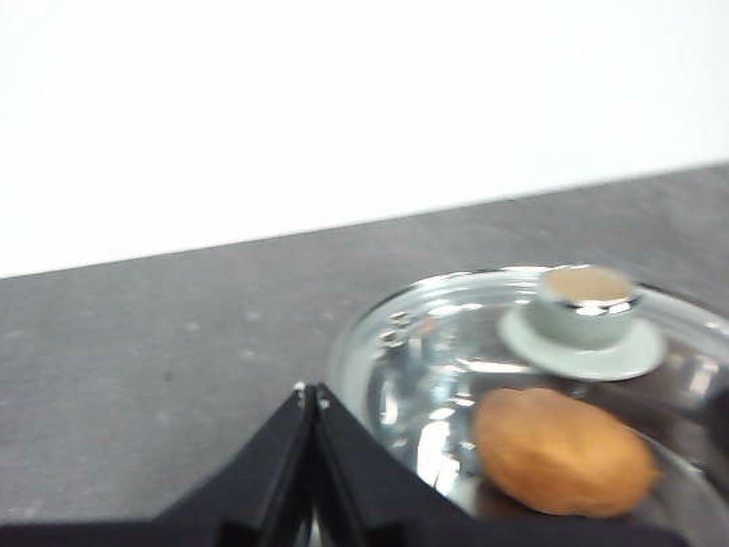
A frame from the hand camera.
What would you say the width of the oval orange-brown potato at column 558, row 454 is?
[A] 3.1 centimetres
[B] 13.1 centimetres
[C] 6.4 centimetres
[C]
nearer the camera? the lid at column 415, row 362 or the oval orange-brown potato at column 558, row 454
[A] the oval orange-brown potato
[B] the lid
[A]
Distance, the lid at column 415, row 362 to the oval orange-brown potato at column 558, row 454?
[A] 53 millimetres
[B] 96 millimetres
[B]
